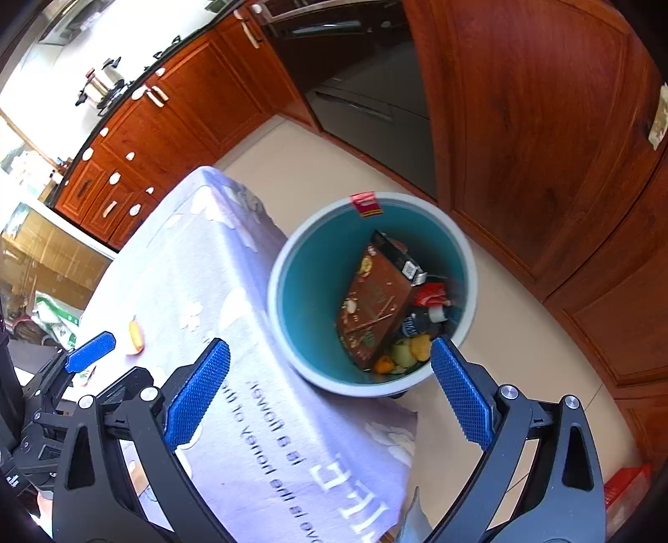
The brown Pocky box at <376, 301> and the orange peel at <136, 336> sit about 13.8 in from each other.
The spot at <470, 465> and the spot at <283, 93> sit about 56.5 in from each other.
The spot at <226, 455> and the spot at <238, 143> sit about 57.1 in from each other.
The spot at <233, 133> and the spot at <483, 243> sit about 51.4 in from each other.
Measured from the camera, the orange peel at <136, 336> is 11.0 in away.
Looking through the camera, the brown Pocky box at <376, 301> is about 13.7 in away.
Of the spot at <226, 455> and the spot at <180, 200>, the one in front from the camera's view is the spot at <226, 455>.
